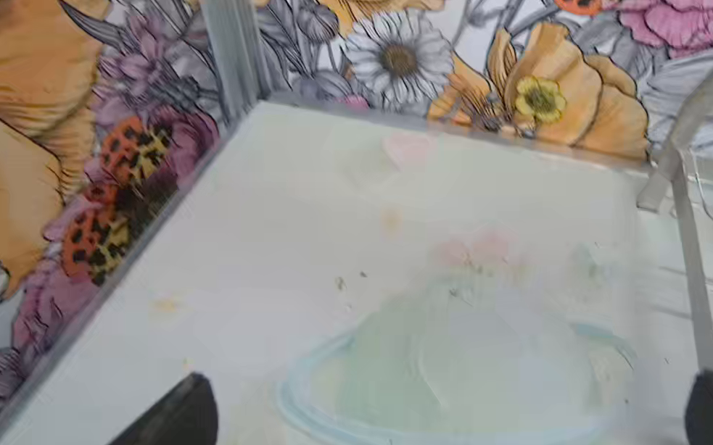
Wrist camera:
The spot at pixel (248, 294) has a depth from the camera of 45 cm.
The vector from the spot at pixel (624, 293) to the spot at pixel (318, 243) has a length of 28 cm.
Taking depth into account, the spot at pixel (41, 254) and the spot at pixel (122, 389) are 13 cm apart.
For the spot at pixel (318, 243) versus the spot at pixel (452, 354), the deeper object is the spot at pixel (318, 243).
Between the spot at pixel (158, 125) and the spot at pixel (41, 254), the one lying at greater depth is the spot at pixel (158, 125).
